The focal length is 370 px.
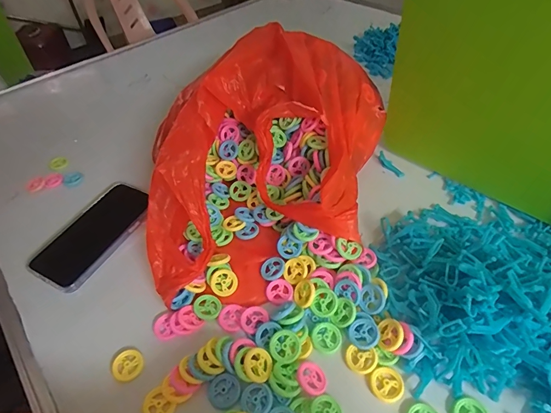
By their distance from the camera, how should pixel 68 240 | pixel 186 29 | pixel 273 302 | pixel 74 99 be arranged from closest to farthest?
pixel 273 302 → pixel 68 240 → pixel 74 99 → pixel 186 29

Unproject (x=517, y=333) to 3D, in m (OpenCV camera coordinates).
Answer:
(0.209, 0.110, 0.316)

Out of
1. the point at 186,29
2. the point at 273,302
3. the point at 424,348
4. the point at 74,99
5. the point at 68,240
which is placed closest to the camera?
the point at 424,348

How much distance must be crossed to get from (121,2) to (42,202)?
120.6 centimetres

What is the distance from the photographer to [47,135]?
37.81 inches

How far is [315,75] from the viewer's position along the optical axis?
49.5 cm

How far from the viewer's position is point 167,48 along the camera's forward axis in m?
0.97

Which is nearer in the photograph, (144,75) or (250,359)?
(250,359)

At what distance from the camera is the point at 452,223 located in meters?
0.45

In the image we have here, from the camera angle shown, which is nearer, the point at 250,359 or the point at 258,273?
the point at 250,359

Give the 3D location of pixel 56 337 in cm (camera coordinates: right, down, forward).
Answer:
(-23.9, 14.3, 39.9)

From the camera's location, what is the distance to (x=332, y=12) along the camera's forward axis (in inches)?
40.02

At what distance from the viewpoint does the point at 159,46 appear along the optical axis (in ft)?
3.09

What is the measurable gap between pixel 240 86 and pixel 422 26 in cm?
25.1

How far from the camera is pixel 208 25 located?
39.53 inches

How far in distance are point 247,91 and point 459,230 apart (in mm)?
337

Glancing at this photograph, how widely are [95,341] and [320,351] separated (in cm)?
25.3

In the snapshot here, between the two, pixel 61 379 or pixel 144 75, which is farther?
pixel 144 75

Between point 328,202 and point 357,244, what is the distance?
2.28 inches

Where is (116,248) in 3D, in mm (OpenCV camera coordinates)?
(-198, 53, 456)

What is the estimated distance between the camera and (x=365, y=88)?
0.50m

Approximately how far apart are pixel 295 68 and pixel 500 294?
35.9 cm

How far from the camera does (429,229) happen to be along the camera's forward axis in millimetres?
419
